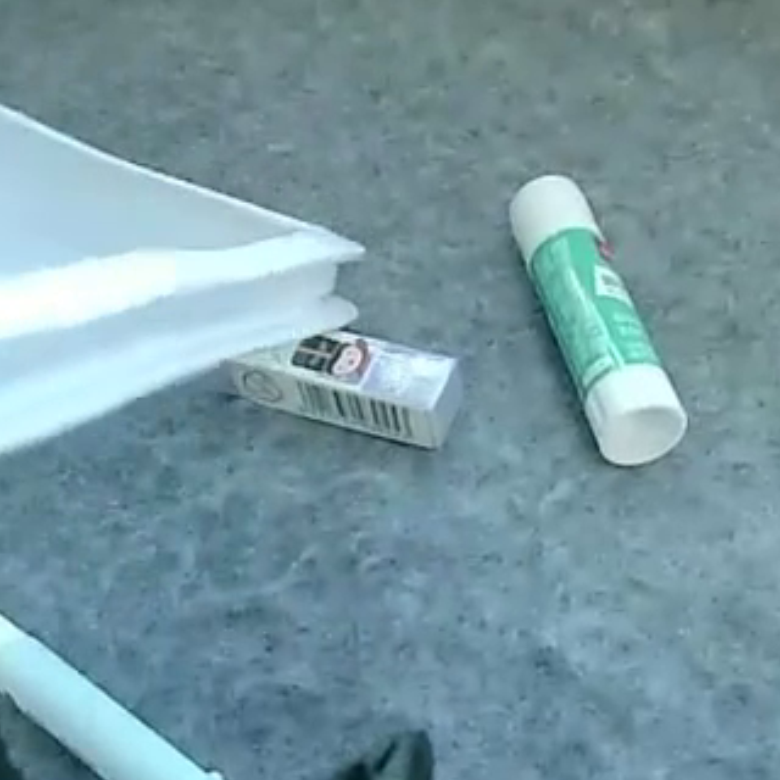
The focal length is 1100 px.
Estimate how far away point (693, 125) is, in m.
0.312
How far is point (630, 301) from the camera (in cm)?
27.4
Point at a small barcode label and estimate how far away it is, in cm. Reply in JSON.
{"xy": [349, 408], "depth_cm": 24.7}
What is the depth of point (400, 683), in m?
0.216
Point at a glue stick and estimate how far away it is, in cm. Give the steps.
Location: (637, 418)
Opposite edges: (557, 336), (632, 302)
Span in the image = sqrt((632 - 557)^2 + (336 - 302)^2) = 82 px
Actual span: about 1.9 cm
Depth = focal length * actual span / span in the image = 1100 * 1.9 / 82 = 25.5 cm
